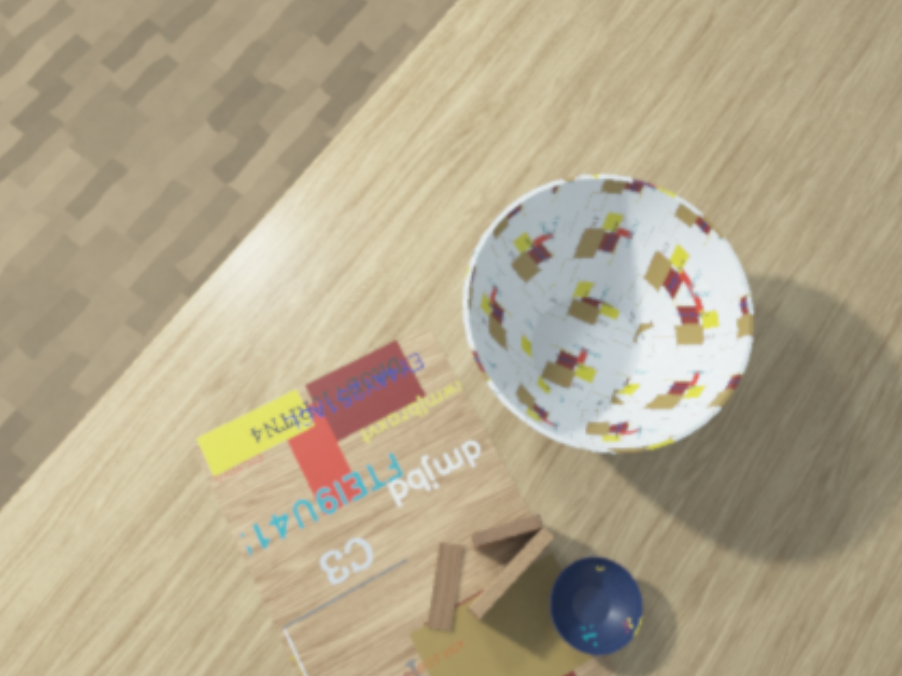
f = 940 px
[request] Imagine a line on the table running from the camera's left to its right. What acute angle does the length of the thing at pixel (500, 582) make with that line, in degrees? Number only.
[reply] 45
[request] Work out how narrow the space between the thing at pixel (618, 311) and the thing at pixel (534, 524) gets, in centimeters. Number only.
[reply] 7.5
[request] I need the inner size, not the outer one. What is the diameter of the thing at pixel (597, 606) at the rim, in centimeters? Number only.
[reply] 8.3
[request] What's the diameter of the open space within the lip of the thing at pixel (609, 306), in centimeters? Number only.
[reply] 25.0
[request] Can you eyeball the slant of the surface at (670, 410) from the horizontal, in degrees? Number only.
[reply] 61
